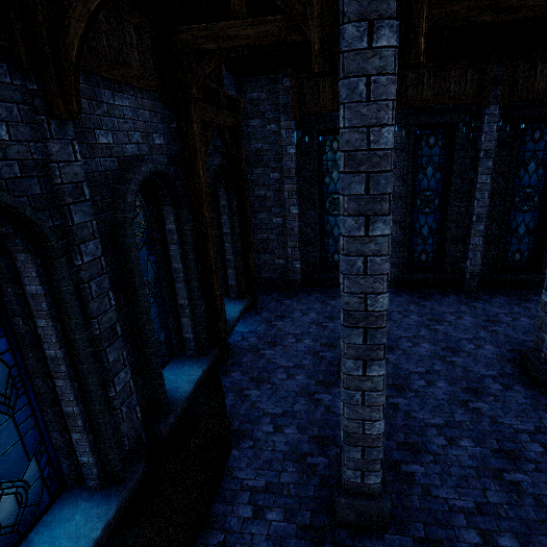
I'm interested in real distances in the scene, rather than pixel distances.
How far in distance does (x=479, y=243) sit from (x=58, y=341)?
11.2 m

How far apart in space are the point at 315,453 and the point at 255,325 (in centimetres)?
468

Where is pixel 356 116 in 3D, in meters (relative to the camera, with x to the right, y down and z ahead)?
(0.75, -1.42, 2.89)

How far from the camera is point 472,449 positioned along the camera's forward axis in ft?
17.8

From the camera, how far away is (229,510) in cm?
497

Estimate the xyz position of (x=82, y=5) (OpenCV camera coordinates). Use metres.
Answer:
(-1.90, -2.68, 3.34)

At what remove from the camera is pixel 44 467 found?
4.41 metres

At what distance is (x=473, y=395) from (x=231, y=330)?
5626 mm

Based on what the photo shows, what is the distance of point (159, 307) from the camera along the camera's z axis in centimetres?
690

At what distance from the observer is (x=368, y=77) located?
276cm

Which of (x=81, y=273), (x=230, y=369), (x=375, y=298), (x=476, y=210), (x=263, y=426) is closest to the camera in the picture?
(x=375, y=298)

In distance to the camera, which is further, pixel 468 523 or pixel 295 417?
pixel 295 417

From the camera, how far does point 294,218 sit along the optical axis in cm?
1124

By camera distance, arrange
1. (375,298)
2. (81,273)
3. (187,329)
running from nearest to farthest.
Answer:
1. (375,298)
2. (81,273)
3. (187,329)

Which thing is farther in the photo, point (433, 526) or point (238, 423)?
point (238, 423)

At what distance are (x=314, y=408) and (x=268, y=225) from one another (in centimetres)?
665

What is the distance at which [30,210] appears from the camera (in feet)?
11.0

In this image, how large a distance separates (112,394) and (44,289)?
6.26 feet

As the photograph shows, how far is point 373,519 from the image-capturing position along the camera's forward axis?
14.4ft

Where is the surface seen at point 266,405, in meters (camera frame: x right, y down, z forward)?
(-0.12, 2.64, 6.83)

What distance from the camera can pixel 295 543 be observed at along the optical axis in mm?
4466

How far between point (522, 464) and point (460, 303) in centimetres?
584

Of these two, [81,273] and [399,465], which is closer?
[81,273]
